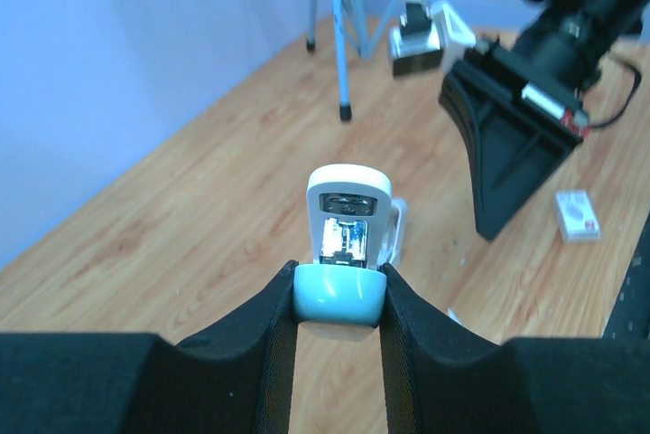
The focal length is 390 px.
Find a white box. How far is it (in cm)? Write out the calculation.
Pixel: (575, 212)
Edge pixels: (558, 220), (593, 211)
Size in the image = √((593 - 558)² + (220 - 211)²) = 36 px
Real size ≈ 3.5 cm
Depth = focal length × real size / size in the image = 390 × 3.5 / 36 = 37.9 cm
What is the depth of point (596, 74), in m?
0.276
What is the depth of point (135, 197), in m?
0.611
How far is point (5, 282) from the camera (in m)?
0.548
